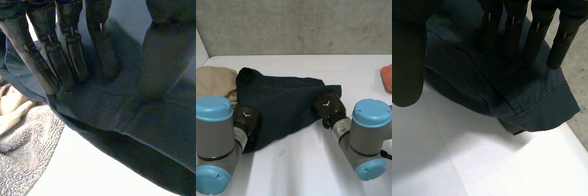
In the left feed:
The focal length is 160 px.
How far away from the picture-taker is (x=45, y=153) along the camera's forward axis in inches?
7.98

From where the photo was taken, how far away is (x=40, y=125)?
8.66 inches

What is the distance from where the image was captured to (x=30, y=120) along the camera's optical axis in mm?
233

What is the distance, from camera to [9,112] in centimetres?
23.6

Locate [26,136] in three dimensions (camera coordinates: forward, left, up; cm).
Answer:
(21.4, 9.7, -5.2)

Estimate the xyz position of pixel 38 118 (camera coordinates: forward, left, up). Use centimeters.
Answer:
(23.0, 8.6, -2.9)

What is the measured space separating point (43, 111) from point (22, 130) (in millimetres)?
39

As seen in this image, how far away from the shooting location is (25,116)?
0.242 m

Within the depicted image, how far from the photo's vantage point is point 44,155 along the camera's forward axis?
0.202m

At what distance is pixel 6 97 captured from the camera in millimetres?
245

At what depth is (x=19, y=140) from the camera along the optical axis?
214 mm

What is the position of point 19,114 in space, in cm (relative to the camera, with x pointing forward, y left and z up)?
(23.5, 11.7, -2.4)

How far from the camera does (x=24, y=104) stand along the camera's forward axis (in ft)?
0.819
